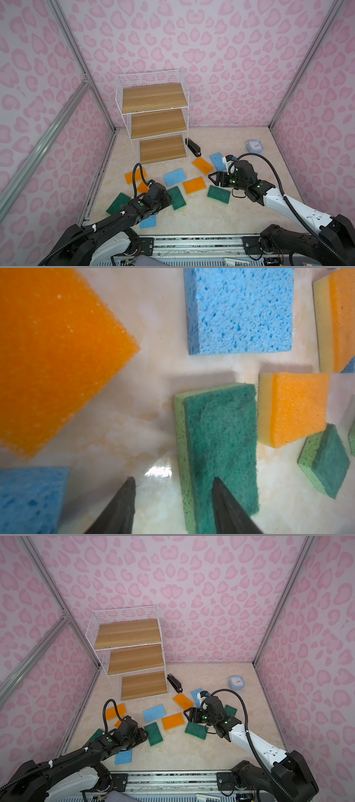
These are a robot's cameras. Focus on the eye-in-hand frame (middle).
The central green sponge seen at <219, 433> has a depth from the camera of 11.1 cm.
Measured from the camera, the point at <176, 287> is 10.5 cm away.
The segment joining the point at <187, 385> and the central green sponge seen at <219, 433> has a length of 4.2 cm.
